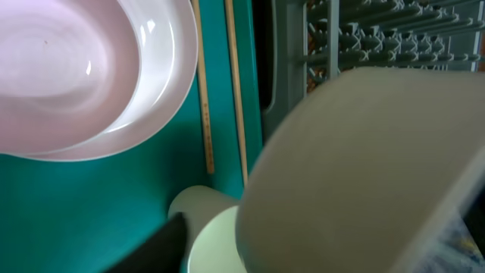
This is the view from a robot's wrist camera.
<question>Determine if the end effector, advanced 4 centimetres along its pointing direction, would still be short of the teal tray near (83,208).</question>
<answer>Yes</answer>
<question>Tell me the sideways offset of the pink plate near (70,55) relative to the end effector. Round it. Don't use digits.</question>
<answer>Left: thirteen centimetres</answer>
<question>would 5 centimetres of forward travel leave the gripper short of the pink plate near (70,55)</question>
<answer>Yes</answer>
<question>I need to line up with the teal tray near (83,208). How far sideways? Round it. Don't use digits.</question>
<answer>Left: thirteen centimetres</answer>
